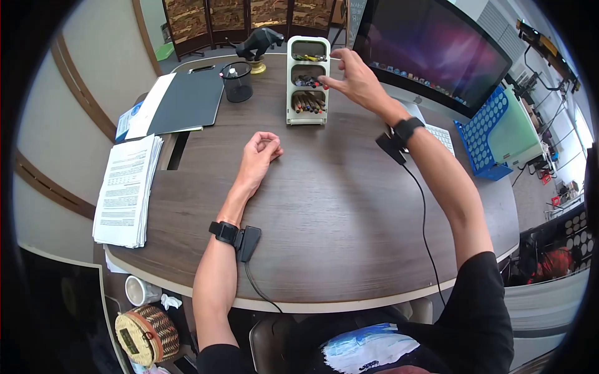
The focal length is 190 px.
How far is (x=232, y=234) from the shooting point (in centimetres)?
32.0

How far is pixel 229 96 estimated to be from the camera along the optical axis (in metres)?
0.502

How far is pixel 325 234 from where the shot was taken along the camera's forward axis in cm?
38.5

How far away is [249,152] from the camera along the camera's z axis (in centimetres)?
36.1

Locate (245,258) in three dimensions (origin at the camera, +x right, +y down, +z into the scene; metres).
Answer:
(-0.116, 0.128, 0.334)

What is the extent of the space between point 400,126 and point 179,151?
0.584 meters

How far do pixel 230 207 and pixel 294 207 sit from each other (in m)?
0.134

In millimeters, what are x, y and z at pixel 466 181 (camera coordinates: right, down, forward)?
(249, -14, 223)

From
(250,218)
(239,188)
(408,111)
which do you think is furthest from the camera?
(408,111)

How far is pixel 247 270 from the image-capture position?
334 mm

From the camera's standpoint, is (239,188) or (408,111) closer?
(239,188)

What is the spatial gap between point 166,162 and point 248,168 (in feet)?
1.036

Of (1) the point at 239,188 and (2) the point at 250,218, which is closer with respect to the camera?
(1) the point at 239,188

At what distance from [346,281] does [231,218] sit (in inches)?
10.45

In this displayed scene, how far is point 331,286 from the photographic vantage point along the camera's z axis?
0.357m

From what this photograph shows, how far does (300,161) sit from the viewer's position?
45.8 centimetres

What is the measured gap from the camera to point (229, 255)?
1.035 feet

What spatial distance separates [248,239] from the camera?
332 millimetres

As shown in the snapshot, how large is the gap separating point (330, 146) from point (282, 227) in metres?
0.257

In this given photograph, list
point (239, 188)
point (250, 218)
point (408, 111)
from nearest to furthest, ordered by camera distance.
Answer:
point (239, 188) → point (250, 218) → point (408, 111)

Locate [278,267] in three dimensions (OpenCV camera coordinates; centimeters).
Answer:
(-5.4, 14.9, 35.0)

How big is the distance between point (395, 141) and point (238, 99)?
45.1cm
